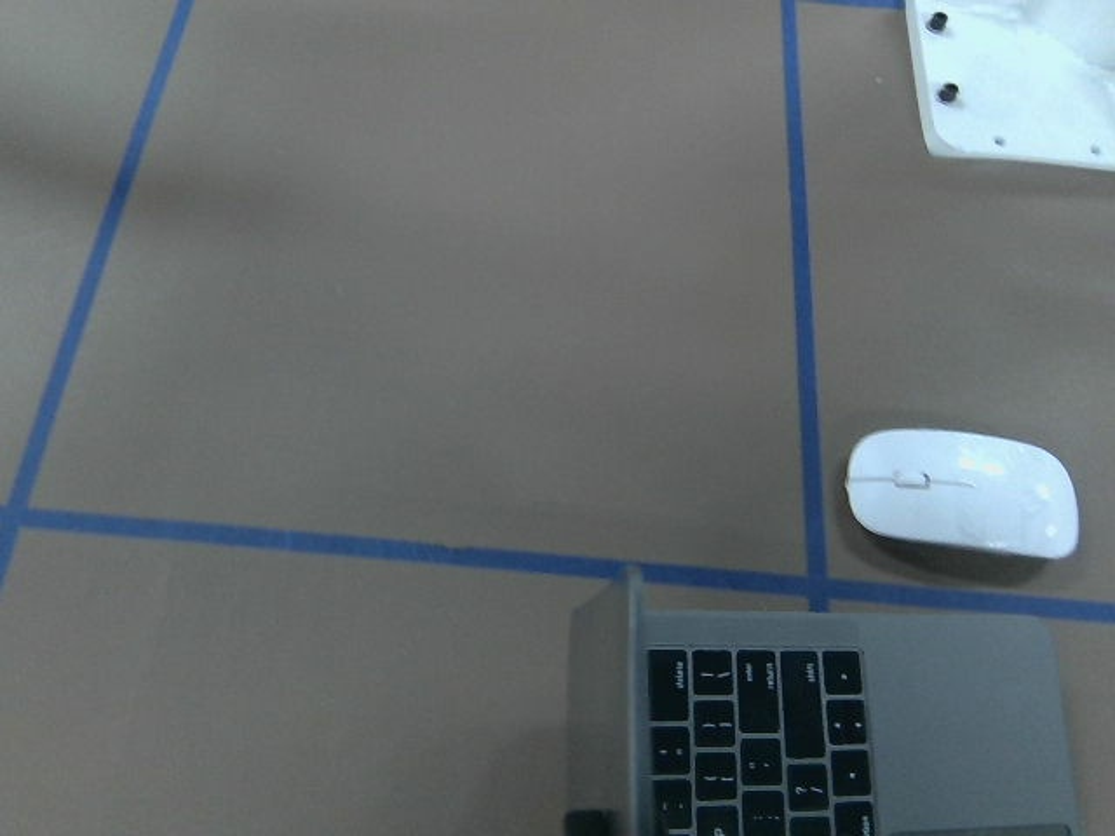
Operator: real length of the mouse?
Robot: 11.1 cm
Operator: depth from camera for the mouse
Robot: 39.9 cm
